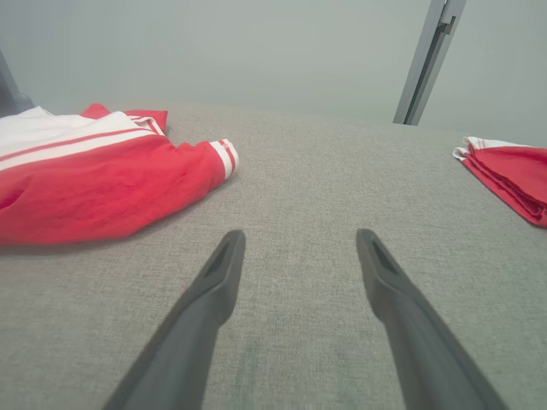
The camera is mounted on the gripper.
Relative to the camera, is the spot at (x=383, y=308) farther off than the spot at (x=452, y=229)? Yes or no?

No.

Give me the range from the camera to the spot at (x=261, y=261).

18 centimeters.

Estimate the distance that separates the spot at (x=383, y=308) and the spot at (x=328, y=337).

8 centimeters.

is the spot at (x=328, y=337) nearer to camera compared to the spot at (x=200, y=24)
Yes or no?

Yes.

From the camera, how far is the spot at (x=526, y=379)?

13 centimeters.

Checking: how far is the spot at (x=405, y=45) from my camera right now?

58 centimeters.

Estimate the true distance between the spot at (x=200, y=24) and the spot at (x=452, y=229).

65 centimeters.

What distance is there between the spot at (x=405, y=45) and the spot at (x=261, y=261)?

63 centimeters.

